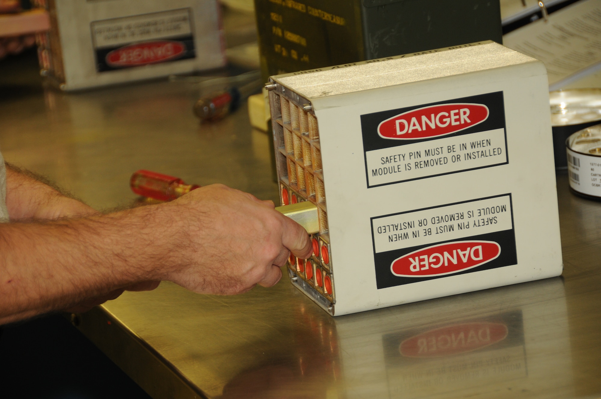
The length of the danger sticker on metal case at <434, 139> is about 10.0 centimeters.
The real-world length of the metal grid of module at <301, 183> comes to approximately 16.2 centimeters.
The blurred screwdriver at <158, 185> is approximately 2.5 centimeters in width.
Between the blurred screwdriver at <158, 185> and the metal equipment case at <419, 173>, the distance is 37.6 centimeters.
From the danger sticker on metal case at <434, 139> to the metal grid of module at <301, 183> it is 10.6 centimeters.
